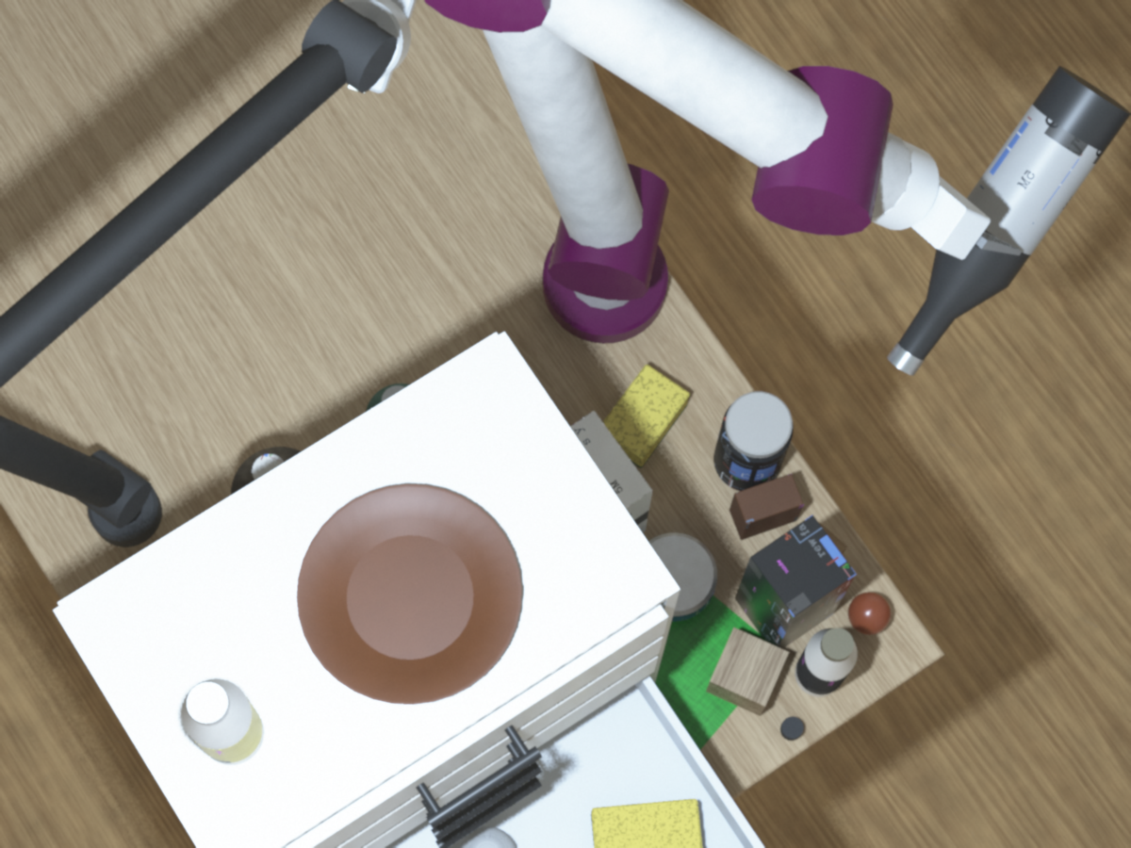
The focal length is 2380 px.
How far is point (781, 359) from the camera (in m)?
3.424
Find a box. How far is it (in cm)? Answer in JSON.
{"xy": [794, 583], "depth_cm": 220.6}
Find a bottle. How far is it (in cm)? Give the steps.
Position in the image: (826, 661)
Edge pixels: (805, 649), (847, 674)
Apparent size = sqrt((847 - 805)**2 + (674 - 649)**2) = 49 px
Physical size ~ 4.6 cm
Distance from the camera = focal length * physical size / apparent size = 2380 * 4.6 / 49 = 223.4 cm
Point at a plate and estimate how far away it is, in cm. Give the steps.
Position in the image: (408, 594)
Edge pixels: (329, 673), (487, 515)
Apparent size = sqrt((487 - 329)**2 + (673 - 515)**2) = 223 px
Physical size ~ 17.9 cm
Distance from the camera = focal length * physical size / apparent size = 2380 * 17.9 / 223 = 191.0 cm
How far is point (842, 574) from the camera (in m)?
2.209
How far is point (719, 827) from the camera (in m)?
2.226
